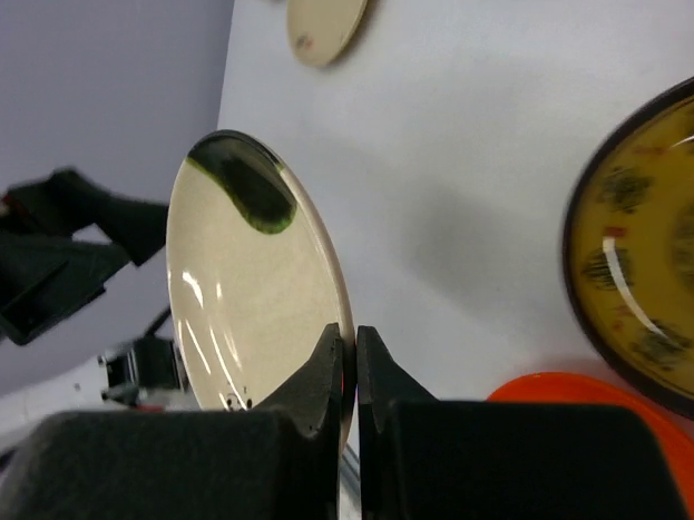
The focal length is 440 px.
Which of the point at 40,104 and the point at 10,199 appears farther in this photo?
the point at 40,104

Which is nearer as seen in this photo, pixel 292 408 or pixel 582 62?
pixel 292 408

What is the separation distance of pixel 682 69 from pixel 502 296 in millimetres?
147

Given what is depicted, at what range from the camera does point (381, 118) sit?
373 mm

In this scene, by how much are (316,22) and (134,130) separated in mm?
388

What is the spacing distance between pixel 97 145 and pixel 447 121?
1.905ft

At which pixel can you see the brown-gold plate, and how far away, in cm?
(649, 274), 20.6 cm

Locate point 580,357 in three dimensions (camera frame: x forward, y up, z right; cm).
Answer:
(23.7, -5.4, 12.9)

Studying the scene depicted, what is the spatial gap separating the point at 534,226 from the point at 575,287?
48mm

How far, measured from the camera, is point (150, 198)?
74.5cm

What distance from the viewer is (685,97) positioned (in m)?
0.189

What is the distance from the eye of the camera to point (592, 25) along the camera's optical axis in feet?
0.757

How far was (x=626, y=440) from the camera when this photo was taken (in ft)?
0.106

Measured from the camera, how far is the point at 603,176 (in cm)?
21.9

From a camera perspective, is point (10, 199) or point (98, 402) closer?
point (10, 199)

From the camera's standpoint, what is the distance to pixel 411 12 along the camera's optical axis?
1.122 ft

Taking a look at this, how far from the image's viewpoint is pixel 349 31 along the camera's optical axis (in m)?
0.391

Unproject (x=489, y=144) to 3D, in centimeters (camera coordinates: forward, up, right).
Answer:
(28.4, 7.6, 9.3)
